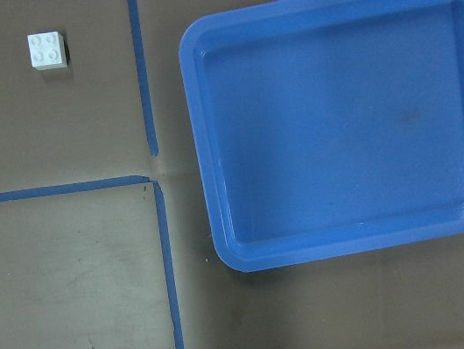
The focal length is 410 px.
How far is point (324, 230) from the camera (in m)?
0.461
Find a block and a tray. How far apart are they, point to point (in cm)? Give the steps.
Block: pixel (47, 51), depth ≈ 42.1 cm
Tray: pixel (323, 131), depth ≈ 44.5 cm
Difference in the image plane ≈ 30.5 cm
Depth difference = 44.5 − 42.1 = 2.4 cm
Total distance = √(difference in the image plane² + depth difference²) = √(30.5² + 2.4²) = 30.6 cm
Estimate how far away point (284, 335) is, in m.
0.478
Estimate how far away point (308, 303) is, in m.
0.473
